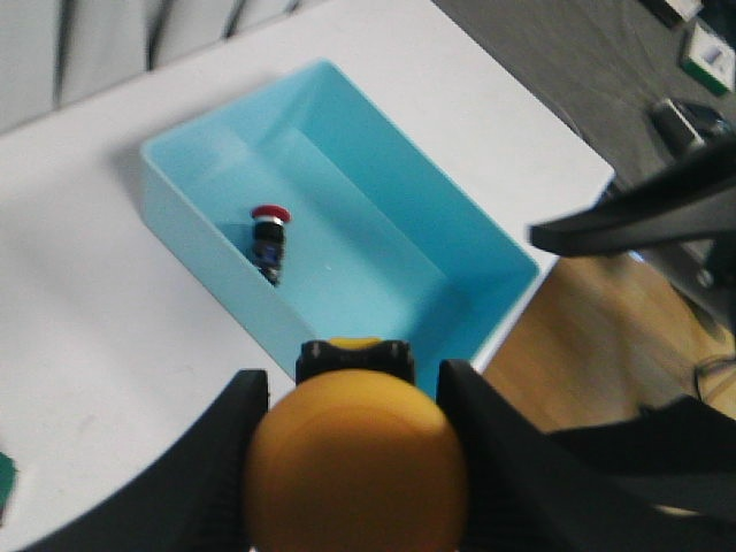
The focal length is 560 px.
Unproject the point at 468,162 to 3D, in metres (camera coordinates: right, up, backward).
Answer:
(0.132, 0.116, -0.746)

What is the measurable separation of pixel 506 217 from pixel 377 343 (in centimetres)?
63.1

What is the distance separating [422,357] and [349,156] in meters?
0.23

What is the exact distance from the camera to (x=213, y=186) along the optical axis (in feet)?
1.85

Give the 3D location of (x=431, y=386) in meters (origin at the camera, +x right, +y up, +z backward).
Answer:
(0.059, -0.126, -0.523)

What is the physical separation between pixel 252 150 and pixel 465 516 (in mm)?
544

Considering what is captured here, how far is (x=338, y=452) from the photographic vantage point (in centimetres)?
8.9

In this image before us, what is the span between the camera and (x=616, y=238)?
0.16m

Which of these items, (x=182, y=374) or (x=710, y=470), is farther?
(x=182, y=374)

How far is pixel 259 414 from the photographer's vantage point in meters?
0.11

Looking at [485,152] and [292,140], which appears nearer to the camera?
[292,140]

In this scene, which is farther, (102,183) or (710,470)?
(102,183)

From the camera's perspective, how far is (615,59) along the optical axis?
104.3 cm

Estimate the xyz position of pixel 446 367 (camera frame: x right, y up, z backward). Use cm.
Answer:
(1.6, -2.4, -11.6)

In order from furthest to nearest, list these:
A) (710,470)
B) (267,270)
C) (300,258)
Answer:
(300,258), (267,270), (710,470)

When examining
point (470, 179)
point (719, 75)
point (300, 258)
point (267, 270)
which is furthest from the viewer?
point (719, 75)

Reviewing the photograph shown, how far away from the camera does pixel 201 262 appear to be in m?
0.49

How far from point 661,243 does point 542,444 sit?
0.310ft

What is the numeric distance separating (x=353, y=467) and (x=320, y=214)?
1.713ft

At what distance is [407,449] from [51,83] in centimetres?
53.2

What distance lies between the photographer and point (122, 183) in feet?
1.75

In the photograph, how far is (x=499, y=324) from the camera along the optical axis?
1.677ft

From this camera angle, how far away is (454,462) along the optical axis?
90 mm
